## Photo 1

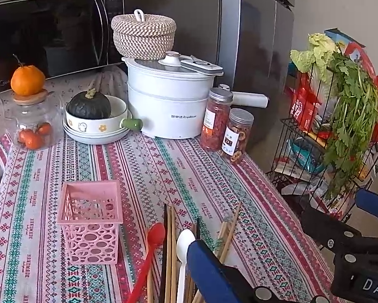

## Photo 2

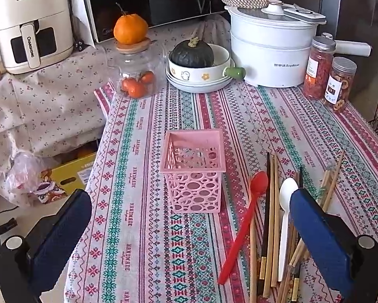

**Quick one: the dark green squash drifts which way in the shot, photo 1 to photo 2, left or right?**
right

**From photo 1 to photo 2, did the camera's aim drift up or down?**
down

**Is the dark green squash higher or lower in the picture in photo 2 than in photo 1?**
higher

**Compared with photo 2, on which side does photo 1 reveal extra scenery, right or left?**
right

